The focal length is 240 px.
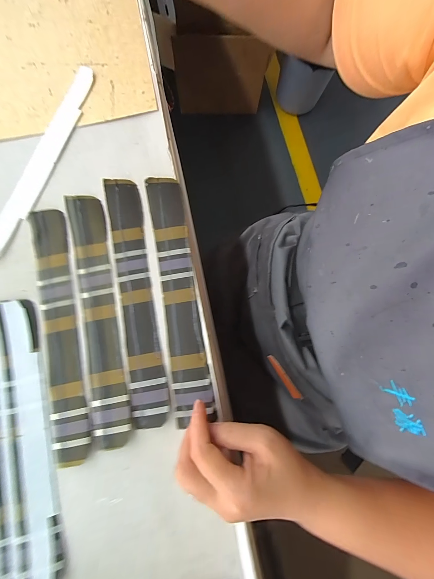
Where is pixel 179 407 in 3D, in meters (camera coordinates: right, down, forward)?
(-0.036, 0.116, 0.237)

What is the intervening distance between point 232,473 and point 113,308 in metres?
0.18

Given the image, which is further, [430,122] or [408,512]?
[408,512]

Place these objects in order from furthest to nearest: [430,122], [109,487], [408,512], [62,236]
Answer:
[62,236] → [109,487] → [408,512] → [430,122]

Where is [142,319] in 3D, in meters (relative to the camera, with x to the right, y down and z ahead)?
(-0.078, 0.031, 0.253)

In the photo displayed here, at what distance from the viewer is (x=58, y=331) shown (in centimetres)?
25.0

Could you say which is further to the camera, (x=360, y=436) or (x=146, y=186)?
(x=146, y=186)

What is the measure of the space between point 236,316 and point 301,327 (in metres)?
0.15

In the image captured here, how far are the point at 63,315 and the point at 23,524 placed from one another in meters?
0.19

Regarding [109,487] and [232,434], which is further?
[109,487]

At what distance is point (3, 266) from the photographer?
10.23 inches

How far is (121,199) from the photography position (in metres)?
0.27

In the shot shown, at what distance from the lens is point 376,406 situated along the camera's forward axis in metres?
0.18

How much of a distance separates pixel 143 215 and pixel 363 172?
0.701ft

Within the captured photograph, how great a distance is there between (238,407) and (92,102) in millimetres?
498

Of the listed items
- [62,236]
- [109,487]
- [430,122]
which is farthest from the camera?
[62,236]

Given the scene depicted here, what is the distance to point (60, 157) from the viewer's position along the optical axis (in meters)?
0.28

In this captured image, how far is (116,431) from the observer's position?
22.7 centimetres

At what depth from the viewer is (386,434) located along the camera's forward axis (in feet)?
0.59

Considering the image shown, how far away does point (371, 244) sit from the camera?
0.17 metres

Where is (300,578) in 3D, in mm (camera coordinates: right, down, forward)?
(158, 548, 456)

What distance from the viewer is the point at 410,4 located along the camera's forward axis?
0.523 ft

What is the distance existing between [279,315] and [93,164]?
288mm
